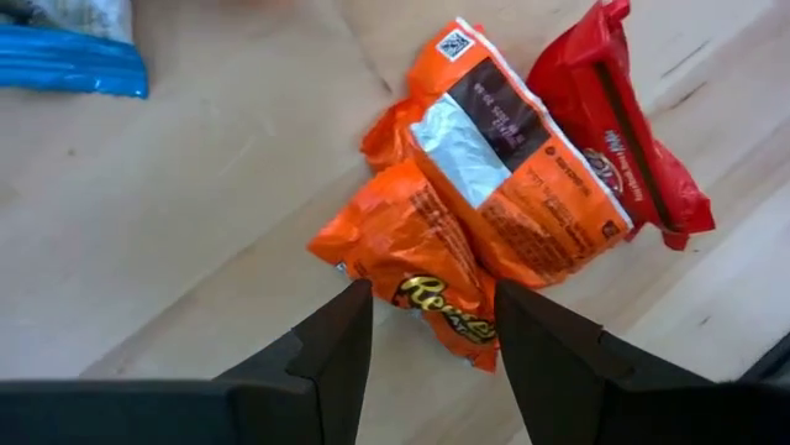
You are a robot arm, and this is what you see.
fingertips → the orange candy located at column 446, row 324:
0.01 m
